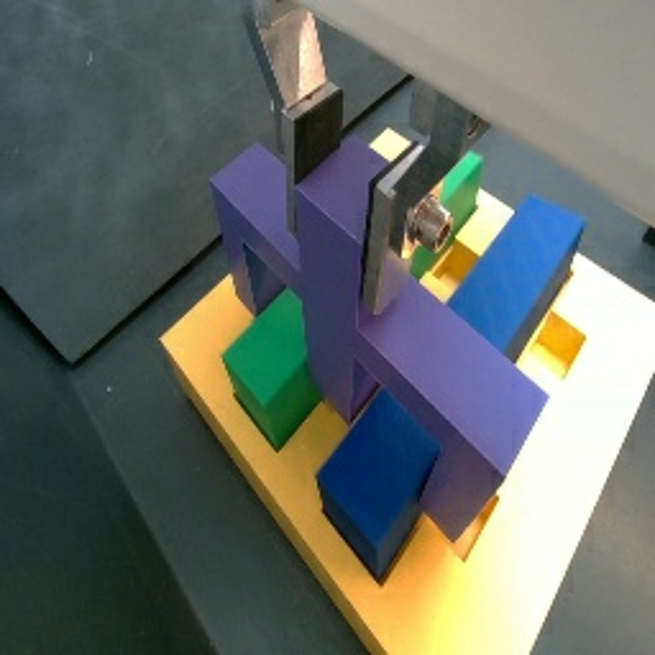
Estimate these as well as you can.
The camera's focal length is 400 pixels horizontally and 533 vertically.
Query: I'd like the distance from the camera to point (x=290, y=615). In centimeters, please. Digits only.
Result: 22.9
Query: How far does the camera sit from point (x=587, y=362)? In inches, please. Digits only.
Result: 9.2
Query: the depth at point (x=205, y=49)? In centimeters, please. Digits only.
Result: 35.2
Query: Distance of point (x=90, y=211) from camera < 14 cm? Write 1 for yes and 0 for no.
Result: 0
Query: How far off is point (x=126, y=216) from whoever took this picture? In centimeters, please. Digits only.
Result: 32.5
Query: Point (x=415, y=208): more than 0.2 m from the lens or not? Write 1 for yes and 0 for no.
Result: 0
